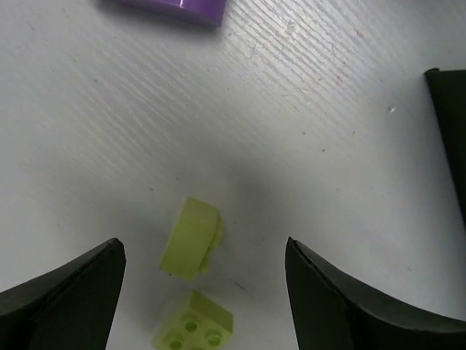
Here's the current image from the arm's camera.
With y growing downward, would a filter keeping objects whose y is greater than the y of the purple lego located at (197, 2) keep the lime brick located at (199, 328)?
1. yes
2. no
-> 1. yes
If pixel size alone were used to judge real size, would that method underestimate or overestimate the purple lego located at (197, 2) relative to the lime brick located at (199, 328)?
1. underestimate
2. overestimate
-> 2. overestimate
